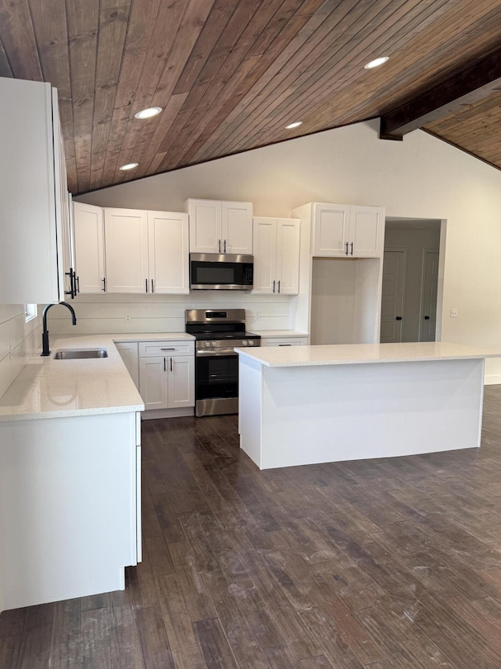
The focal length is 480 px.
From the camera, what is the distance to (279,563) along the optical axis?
93.1 inches

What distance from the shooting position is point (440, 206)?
647 cm

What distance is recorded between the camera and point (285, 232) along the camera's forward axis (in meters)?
5.53

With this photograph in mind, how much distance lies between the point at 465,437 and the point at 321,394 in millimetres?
1490

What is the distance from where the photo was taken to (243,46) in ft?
7.71

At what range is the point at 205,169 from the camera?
17.9ft

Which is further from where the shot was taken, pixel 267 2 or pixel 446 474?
pixel 446 474

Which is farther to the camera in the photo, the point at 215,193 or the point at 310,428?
the point at 215,193

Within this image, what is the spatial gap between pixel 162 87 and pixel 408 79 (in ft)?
10.5

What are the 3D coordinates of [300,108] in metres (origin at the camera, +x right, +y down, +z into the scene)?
(0.43, -1.96, 4.16)

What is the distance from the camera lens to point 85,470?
210 cm

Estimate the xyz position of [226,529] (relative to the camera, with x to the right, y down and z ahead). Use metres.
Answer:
(-0.14, 1.11, 2.70)

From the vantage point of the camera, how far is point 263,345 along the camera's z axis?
5285 mm

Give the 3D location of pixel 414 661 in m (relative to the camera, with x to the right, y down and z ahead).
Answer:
(0.61, 1.21, 1.75)

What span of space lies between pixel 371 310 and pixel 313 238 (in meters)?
1.28

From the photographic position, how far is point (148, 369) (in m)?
4.82

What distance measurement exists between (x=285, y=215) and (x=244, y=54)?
3.36m

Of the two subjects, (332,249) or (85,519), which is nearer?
(85,519)

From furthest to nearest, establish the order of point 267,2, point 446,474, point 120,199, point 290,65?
point 120,199 → point 446,474 → point 290,65 → point 267,2

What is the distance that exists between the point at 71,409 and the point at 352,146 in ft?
17.1

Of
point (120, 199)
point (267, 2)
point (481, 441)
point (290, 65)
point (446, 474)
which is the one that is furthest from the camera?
point (120, 199)

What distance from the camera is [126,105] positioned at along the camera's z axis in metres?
2.53

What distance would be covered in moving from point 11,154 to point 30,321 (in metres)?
1.78
